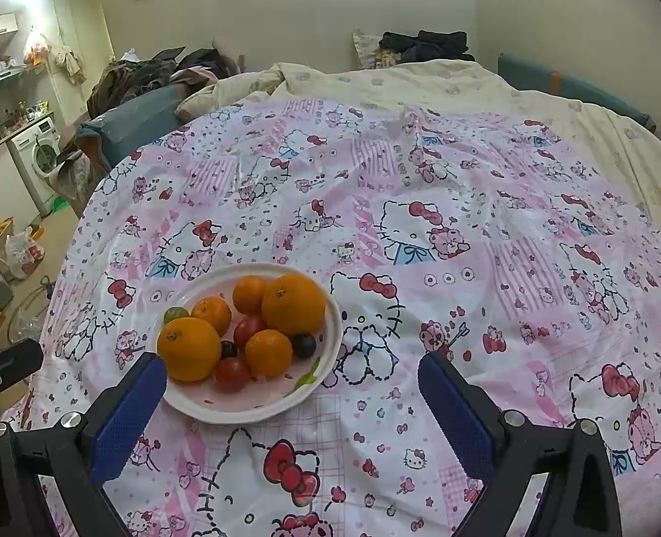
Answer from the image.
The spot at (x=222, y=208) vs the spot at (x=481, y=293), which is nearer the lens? spot at (x=481, y=293)
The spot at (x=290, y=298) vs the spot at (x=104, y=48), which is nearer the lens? spot at (x=290, y=298)
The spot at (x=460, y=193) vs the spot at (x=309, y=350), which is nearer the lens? spot at (x=309, y=350)
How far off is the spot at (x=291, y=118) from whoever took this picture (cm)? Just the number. 68.2
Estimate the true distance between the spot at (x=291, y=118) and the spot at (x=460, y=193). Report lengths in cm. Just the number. 45.4
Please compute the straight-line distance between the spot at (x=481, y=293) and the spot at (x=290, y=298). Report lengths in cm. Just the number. 20.4
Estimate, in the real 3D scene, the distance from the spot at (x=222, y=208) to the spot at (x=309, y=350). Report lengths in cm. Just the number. 31.8
